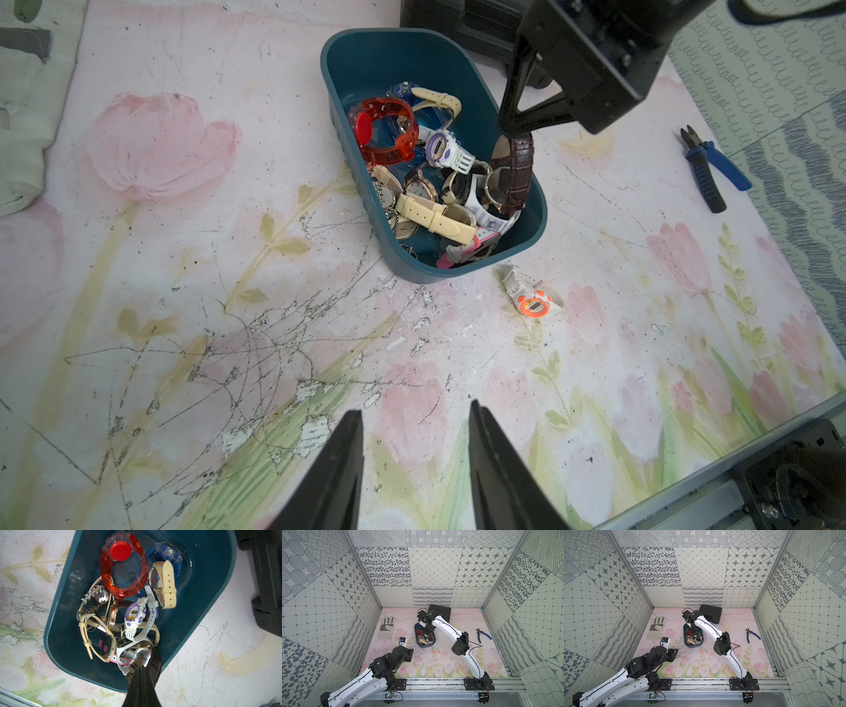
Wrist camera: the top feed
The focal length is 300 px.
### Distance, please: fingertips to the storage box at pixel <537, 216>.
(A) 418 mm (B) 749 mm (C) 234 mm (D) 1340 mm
C

